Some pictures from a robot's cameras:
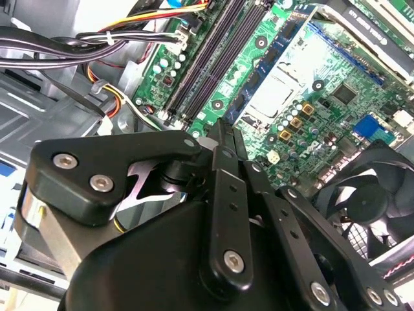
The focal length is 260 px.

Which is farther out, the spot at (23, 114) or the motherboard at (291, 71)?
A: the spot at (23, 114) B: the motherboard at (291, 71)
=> B
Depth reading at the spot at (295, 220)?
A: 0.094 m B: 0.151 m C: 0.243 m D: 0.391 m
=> A
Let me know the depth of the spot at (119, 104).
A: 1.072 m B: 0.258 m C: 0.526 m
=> B
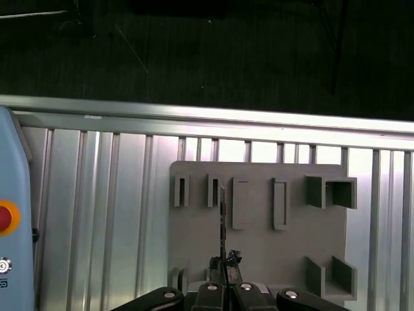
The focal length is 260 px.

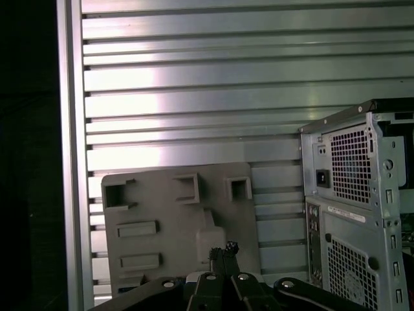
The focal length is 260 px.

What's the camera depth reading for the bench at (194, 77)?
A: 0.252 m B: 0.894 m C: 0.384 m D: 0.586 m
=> C
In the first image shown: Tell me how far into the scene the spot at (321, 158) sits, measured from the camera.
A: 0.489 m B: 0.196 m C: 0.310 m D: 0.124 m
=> C
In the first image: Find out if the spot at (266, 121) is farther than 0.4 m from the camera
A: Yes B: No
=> B
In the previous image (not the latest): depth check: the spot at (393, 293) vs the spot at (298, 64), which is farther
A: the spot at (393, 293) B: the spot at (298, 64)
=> B
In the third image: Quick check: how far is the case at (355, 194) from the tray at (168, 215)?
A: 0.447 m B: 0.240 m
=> B
